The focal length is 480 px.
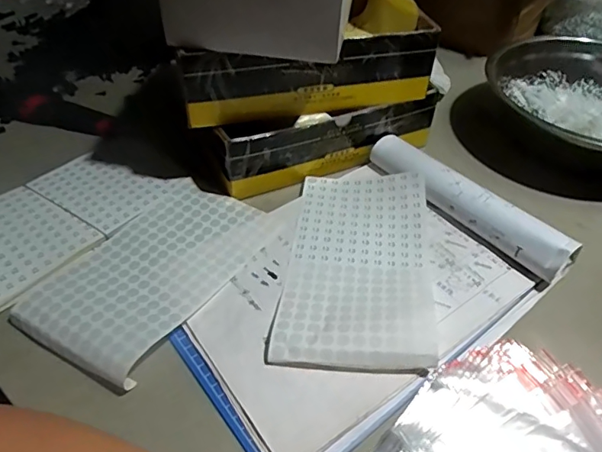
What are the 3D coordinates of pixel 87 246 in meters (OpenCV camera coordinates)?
(-0.194, 0.018, 0.432)

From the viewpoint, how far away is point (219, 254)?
16.98 inches

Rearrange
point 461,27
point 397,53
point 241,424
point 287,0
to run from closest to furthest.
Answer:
point 241,424 < point 287,0 < point 397,53 < point 461,27

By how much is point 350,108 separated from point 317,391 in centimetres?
27.4

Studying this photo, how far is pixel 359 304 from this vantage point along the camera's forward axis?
39.0 centimetres

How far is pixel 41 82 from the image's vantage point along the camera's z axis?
0.597m

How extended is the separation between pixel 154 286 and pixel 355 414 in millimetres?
191

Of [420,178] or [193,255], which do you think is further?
[420,178]

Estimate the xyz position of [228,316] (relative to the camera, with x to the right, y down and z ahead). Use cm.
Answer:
(-5.9, 7.4, 39.0)

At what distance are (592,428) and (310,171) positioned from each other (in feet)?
1.071

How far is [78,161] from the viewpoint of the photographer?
0.505 m

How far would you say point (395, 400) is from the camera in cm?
34.4

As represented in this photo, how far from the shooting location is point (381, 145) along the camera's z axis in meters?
0.509

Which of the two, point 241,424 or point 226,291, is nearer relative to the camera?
point 241,424

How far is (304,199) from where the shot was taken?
48.1cm

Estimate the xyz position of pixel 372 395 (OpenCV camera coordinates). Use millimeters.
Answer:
(52, 122, 344)

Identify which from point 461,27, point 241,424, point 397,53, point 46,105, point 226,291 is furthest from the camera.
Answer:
point 461,27

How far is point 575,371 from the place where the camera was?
34.8 cm

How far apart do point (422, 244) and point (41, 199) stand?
1.210 feet

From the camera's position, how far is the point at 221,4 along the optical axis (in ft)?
1.247

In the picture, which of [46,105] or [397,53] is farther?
[46,105]

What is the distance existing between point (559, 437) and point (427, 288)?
0.137 m

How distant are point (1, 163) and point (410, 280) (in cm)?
48.7
